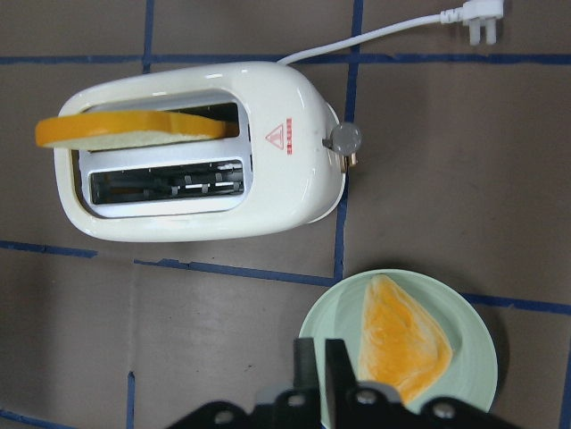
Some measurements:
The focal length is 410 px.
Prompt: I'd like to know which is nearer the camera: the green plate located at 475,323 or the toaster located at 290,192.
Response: toaster

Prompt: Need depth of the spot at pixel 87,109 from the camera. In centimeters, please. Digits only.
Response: 32.5

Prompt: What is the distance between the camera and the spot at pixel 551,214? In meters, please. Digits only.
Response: 0.402

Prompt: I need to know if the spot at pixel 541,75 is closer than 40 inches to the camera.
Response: yes

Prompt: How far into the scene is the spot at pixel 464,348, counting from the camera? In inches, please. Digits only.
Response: 16.5

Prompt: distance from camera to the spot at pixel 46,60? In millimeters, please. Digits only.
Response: 516

